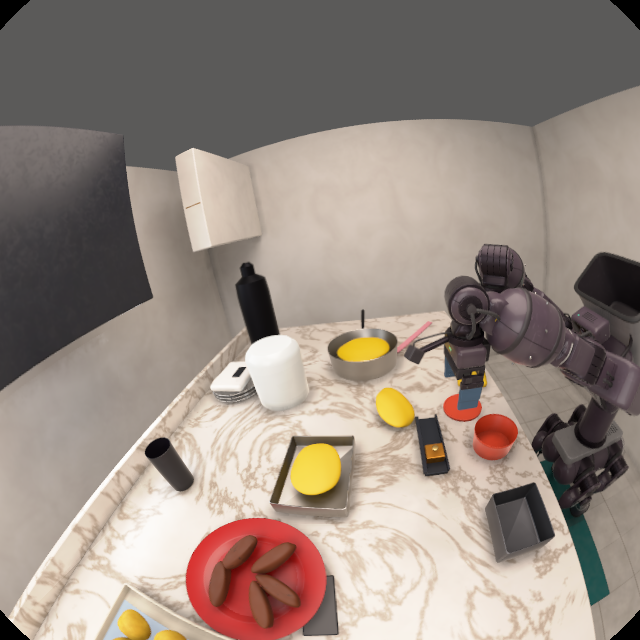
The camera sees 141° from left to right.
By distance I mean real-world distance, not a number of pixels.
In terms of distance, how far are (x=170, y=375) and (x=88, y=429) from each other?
85.6cm

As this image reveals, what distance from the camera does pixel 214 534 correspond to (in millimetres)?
496

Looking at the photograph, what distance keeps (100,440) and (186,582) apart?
1.240 meters

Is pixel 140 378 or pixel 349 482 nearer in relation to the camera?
pixel 349 482

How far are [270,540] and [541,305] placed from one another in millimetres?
779

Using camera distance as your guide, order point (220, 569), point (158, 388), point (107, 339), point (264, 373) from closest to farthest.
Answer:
point (220, 569)
point (264, 373)
point (107, 339)
point (158, 388)

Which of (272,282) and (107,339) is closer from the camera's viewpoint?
(107,339)

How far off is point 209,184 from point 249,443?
62.41 inches

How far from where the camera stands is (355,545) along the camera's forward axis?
1.510 ft

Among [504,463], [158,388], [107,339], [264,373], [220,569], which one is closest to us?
[220,569]

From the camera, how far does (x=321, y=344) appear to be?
155.4 cm

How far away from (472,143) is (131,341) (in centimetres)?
319.0

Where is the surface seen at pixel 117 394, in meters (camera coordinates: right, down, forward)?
(-1.313, 0.483, 1.282)

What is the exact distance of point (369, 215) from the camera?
2.118 metres

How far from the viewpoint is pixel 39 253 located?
459 millimetres

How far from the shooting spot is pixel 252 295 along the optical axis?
1286 millimetres

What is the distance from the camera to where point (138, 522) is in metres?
0.513

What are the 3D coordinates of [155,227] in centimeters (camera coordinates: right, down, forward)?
(-134.4, -75.6, 174.0)

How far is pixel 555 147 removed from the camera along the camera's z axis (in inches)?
48.67

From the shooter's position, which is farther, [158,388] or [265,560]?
[158,388]

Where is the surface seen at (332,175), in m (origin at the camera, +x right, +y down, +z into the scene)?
(0.109, -1.261, 2.031)

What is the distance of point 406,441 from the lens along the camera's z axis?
0.755 meters

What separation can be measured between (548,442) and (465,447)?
0.662 m
